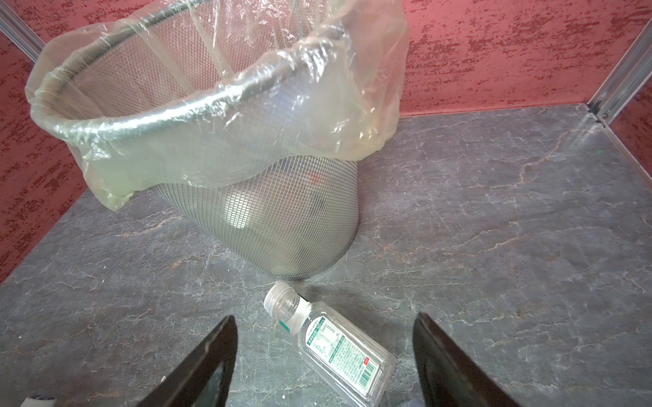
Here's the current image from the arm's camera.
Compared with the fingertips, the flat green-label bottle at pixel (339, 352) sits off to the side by 1.9 cm right.
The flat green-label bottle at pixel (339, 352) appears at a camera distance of 23.1 cm.
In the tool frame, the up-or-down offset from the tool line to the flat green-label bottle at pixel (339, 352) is 14.7 cm down.
